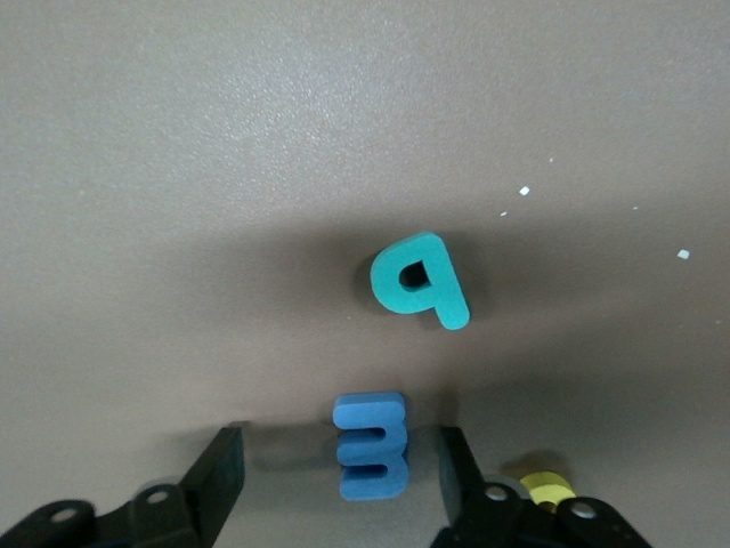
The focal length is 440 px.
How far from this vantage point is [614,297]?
0.471 feet

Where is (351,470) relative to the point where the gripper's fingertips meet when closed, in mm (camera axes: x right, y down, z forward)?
(5, 4, -12)

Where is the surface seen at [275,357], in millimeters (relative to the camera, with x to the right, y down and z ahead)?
(-31, 26, 148)

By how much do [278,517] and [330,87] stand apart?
0.148 m

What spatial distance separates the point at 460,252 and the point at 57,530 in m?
0.125

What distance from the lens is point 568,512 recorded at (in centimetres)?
10.2

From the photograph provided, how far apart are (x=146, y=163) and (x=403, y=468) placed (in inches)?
5.05

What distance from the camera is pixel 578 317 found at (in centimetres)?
14.5

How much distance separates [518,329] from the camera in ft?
0.478

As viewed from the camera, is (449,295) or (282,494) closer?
(449,295)

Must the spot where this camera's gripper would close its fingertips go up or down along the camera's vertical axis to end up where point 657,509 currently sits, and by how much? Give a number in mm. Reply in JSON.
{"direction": "down", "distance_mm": 21}

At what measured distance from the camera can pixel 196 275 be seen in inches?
5.61

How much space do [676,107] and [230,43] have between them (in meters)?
0.135

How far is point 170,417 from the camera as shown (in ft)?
0.498

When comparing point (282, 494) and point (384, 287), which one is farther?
point (282, 494)

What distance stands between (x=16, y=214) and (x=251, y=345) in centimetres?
8.5

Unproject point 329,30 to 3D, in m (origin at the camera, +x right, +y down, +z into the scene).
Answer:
(-0.012, -0.073, 0.129)

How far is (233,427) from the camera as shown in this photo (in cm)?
15.2

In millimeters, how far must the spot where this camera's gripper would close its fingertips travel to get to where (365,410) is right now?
29

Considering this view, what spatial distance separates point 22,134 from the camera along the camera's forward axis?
134mm

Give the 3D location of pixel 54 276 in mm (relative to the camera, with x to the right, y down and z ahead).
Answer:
(-102, -1, 143)

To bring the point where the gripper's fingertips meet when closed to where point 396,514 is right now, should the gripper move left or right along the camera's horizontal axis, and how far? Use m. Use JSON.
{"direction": "right", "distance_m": 0.020}

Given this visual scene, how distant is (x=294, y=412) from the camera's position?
0.151m

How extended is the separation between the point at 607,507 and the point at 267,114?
0.454ft

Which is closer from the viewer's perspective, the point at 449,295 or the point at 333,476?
the point at 449,295
